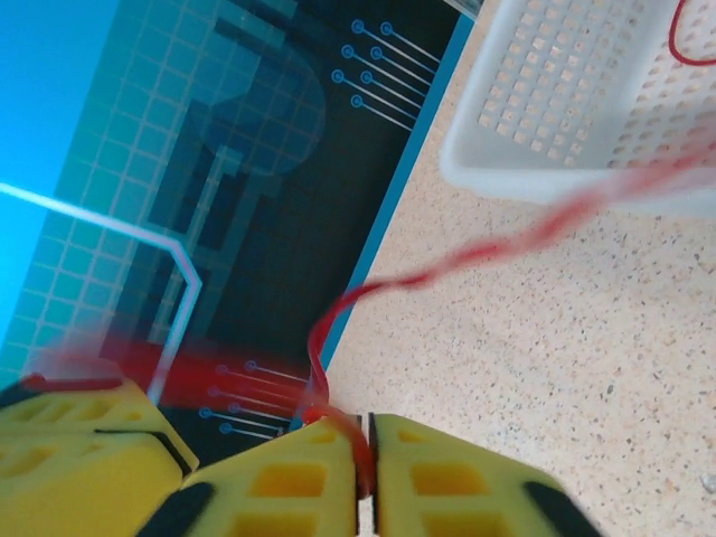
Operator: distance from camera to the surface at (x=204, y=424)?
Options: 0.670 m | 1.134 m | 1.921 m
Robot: 0.670 m
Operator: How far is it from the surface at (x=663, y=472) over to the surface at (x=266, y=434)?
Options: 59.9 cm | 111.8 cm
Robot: 59.9 cm
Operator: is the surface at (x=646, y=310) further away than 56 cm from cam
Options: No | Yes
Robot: No
